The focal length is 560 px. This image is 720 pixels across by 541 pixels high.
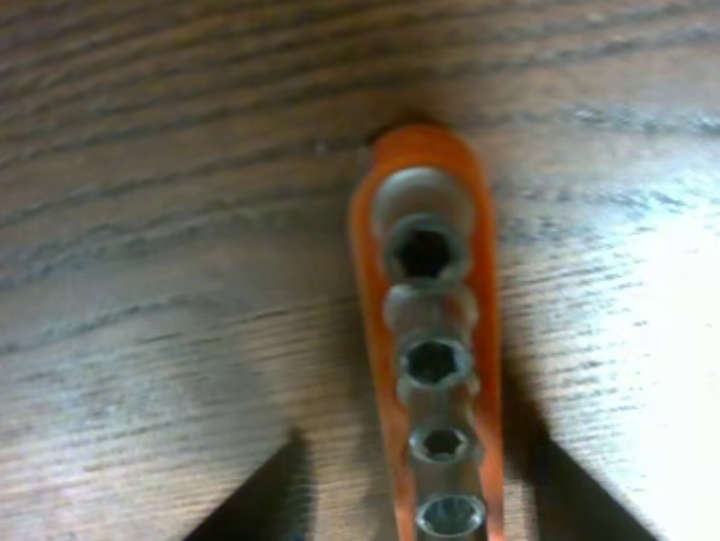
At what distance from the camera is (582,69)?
0.062 meters

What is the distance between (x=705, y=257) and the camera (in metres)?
0.072

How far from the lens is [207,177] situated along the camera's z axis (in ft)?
0.241

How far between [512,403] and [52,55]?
0.079 metres

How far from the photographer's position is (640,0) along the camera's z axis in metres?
0.058

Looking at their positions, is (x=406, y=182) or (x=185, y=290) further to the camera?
(x=185, y=290)

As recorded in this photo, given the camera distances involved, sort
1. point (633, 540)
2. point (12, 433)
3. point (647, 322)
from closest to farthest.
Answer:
1. point (633, 540)
2. point (647, 322)
3. point (12, 433)

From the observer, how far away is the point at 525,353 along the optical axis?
0.272 ft

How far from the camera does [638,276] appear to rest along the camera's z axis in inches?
2.94

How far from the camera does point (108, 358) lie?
9.0 cm

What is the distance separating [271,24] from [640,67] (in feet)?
0.141

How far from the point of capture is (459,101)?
6.5cm

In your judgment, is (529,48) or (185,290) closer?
(529,48)

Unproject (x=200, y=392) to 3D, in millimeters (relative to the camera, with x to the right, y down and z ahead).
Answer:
(-25, 20, 92)

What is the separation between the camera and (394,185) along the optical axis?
0.061 metres

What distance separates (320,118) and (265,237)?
0.018 m

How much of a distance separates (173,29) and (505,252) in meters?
0.049

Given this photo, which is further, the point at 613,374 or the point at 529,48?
the point at 613,374

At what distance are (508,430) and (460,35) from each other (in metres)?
0.062

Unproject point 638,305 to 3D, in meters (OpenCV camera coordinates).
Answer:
(0.041, 0.005, 0.077)

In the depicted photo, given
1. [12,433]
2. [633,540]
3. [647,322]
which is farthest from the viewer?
[12,433]

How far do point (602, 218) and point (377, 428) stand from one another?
5.0 centimetres

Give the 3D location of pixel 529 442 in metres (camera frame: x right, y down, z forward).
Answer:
(0.029, 0.029, 0.092)
